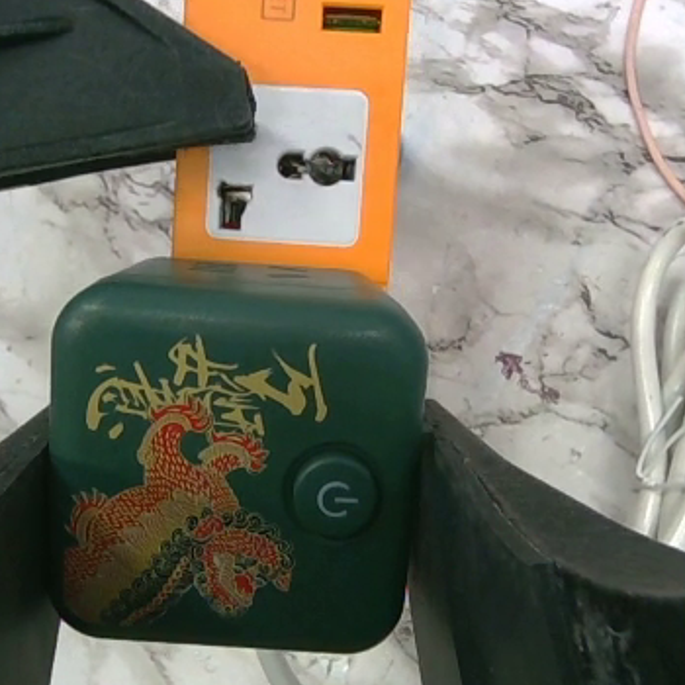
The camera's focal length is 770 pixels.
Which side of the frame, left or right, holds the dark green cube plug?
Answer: left
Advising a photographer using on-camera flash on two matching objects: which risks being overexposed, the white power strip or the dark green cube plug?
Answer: the dark green cube plug
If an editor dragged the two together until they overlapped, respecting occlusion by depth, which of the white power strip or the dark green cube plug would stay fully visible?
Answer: the dark green cube plug
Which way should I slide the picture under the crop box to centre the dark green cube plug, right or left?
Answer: right
